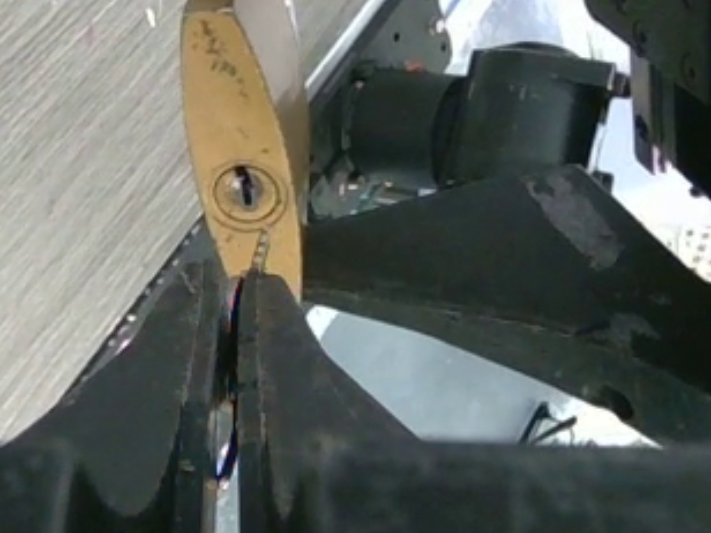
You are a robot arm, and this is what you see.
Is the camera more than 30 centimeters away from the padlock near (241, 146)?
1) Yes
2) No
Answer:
2
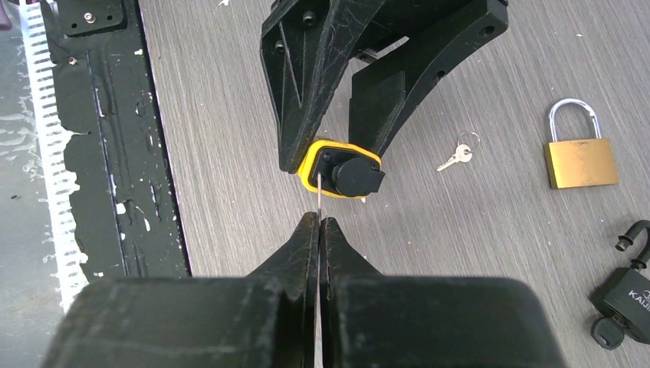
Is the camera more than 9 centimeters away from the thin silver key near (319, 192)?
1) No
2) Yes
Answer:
2
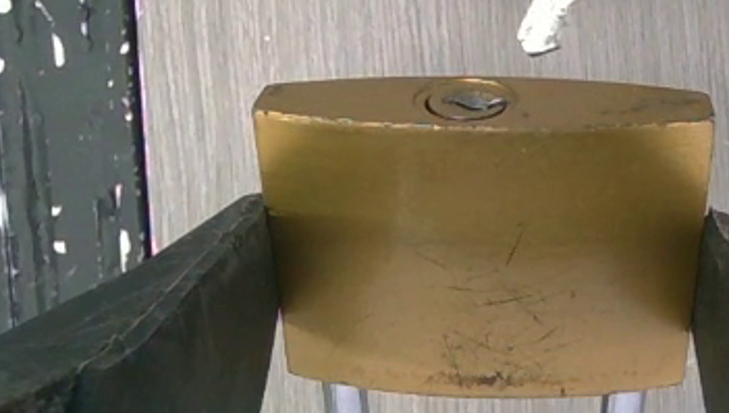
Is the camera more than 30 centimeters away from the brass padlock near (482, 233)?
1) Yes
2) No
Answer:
2
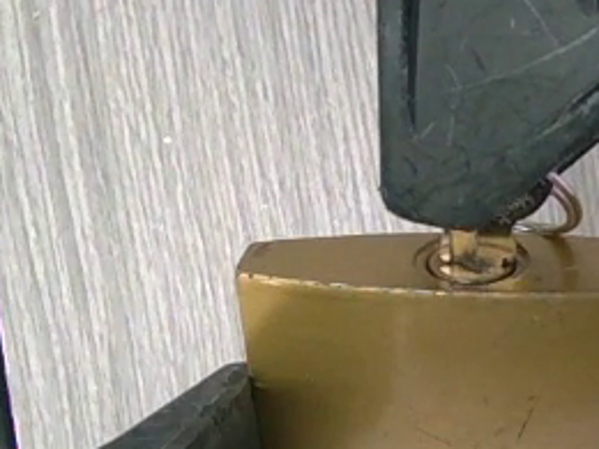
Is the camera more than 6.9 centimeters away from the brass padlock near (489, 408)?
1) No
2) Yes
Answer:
2
